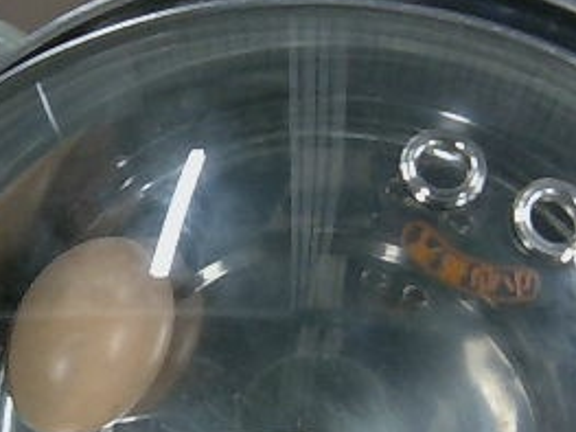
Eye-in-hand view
depth order the point at (419, 47) vs the point at (198, 373) - farther: the point at (198, 373)
the point at (520, 66) camera depth: 20.2 cm
the point at (180, 53) camera depth: 21.6 cm
